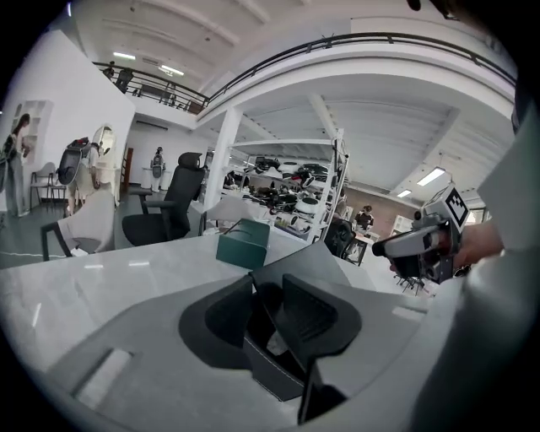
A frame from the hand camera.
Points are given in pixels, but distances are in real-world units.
The vector from the spot at (198, 124) to the spot at (278, 125) has a length of 249 centimetres.
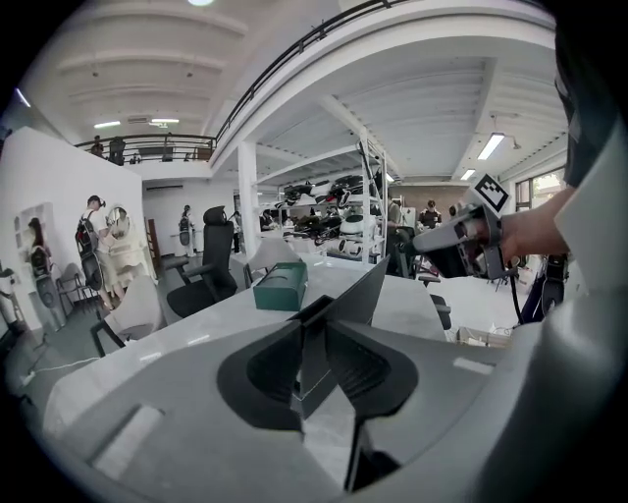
The vector from the spot at (217, 130) to the closed green box near (281, 286) has a length of 729 centimetres.
